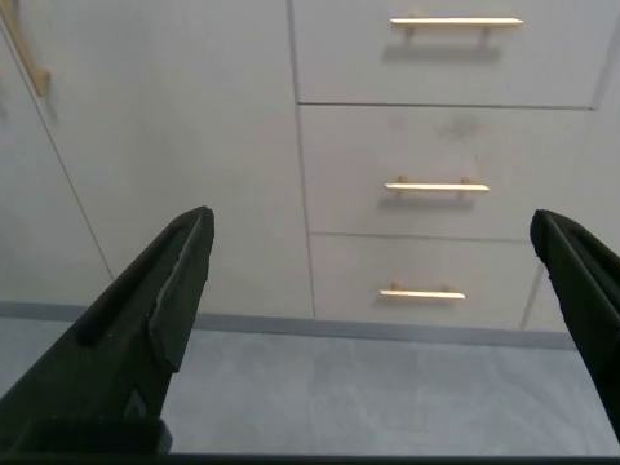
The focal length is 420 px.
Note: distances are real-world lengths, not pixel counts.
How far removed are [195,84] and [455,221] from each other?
434 mm

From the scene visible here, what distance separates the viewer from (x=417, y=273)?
2.372 ft

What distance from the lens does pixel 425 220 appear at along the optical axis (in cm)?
65.6

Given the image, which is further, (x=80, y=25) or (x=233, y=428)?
(x=233, y=428)

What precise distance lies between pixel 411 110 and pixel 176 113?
1.100 feet

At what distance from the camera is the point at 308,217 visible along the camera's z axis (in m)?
0.69

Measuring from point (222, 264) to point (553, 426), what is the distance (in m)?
0.66

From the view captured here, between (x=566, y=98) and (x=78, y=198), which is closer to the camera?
(x=566, y=98)

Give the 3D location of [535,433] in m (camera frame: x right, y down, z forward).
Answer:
(0.394, 0.352, 0.698)

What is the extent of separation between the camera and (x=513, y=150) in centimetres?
56.8

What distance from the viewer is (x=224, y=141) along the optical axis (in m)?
0.64

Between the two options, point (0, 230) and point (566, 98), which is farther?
point (0, 230)

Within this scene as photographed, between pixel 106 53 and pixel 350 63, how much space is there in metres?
0.33

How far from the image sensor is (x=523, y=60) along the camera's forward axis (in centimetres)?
50.0

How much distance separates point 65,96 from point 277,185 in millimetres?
329

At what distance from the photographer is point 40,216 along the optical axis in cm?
78.6

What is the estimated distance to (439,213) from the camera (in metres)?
0.65

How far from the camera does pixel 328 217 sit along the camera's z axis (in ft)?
2.25

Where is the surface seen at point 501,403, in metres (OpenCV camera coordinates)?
(0.357, 0.319, 0.750)

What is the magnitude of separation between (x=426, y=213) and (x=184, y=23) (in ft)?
1.41

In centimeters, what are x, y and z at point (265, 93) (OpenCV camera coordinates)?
(-6.0, -19.0, 58.2)
